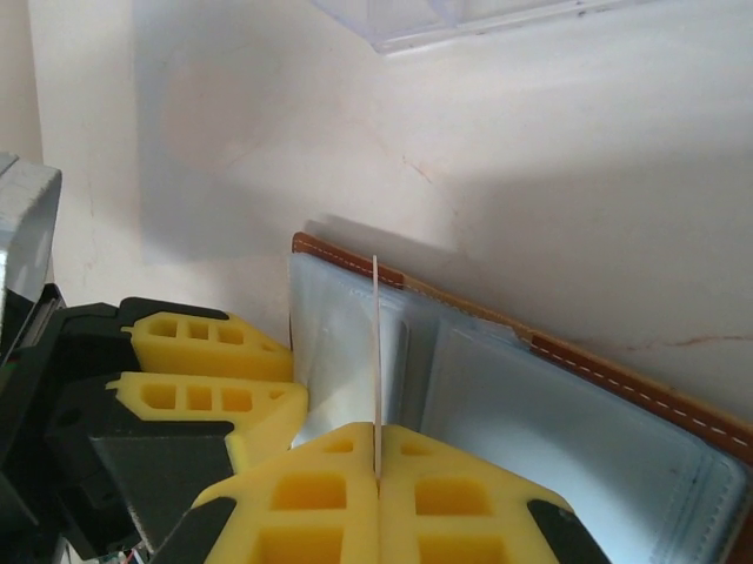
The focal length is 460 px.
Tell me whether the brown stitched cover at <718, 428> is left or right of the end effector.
right

